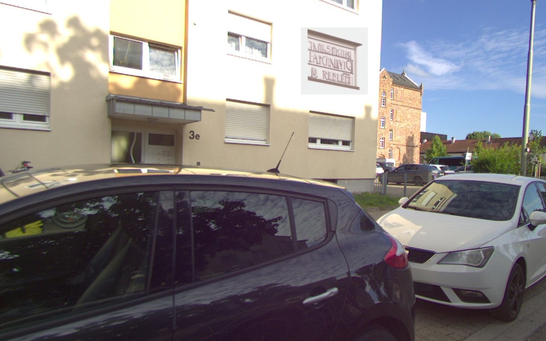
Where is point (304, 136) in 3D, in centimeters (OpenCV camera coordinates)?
(121, -123, 1373)

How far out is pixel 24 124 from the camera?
30.1 feet

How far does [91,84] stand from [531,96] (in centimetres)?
2051

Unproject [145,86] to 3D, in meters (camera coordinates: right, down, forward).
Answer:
(-3.69, -2.36, 10.84)

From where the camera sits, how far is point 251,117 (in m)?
12.6

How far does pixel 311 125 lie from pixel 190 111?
5401 millimetres

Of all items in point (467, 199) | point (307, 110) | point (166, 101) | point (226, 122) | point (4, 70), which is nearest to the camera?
point (467, 199)

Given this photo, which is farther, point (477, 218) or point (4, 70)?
point (4, 70)

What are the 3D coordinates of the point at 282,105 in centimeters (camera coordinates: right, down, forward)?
(36, -224, 1316)

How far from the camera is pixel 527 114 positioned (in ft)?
62.0

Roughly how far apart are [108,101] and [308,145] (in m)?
7.00

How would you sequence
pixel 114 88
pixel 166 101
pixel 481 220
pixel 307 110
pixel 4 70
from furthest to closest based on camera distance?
pixel 307 110, pixel 166 101, pixel 114 88, pixel 4 70, pixel 481 220

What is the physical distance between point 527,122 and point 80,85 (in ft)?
67.6

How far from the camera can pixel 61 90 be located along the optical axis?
941cm

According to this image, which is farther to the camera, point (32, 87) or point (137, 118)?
point (137, 118)

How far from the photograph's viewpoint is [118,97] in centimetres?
901

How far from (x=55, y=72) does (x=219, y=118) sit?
4.50m

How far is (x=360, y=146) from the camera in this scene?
50.6ft

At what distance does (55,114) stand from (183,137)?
3317 millimetres

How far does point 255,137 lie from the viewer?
12.7 meters

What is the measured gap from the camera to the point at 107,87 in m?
10.0

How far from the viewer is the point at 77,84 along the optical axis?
960 centimetres

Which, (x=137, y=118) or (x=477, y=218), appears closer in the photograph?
(x=477, y=218)
